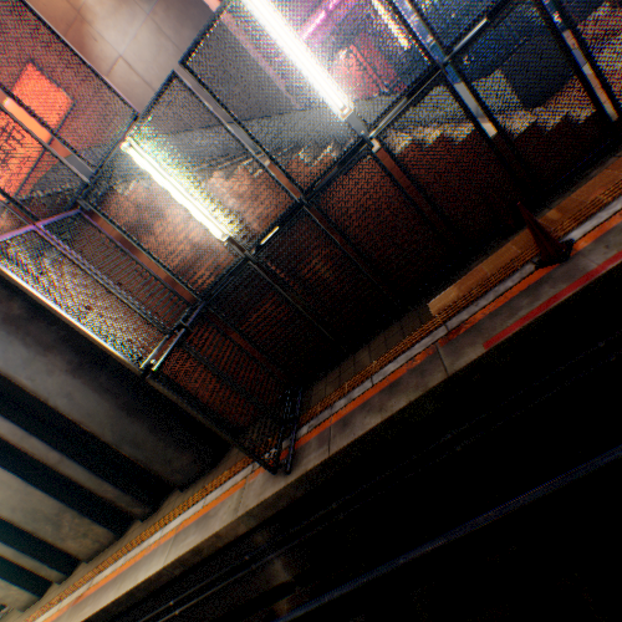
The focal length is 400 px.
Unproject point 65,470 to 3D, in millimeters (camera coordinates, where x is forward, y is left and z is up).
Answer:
(8701, 5272, -3462)

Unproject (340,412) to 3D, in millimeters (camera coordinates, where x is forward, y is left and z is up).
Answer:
(6092, -465, -1579)

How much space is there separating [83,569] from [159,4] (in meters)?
16.0

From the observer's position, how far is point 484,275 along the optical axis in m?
5.74

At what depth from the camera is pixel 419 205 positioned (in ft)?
20.6

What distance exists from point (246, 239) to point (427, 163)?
309 centimetres

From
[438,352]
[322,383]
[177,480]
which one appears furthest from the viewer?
[177,480]

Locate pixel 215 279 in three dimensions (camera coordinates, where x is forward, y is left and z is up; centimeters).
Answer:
(682, 159, 52)

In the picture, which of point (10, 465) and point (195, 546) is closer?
point (195, 546)

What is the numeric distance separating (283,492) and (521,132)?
6.32 metres

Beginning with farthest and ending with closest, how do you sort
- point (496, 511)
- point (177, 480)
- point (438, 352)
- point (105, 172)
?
point (177, 480) > point (105, 172) > point (438, 352) > point (496, 511)

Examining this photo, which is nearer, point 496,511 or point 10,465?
point 496,511

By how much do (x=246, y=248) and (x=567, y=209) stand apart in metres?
4.71

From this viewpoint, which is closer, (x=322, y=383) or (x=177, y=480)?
(x=322, y=383)

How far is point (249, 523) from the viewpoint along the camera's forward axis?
20.4 feet

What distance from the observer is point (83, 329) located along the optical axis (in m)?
5.14

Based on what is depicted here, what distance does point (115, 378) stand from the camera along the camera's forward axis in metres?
7.67

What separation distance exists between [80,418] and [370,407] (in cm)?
597

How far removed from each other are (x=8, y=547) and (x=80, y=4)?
1544 centimetres

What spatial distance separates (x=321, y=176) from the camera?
5979mm

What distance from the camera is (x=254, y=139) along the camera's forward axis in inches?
230

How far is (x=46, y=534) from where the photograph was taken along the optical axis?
32.0 ft

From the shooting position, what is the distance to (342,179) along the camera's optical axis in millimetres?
5963
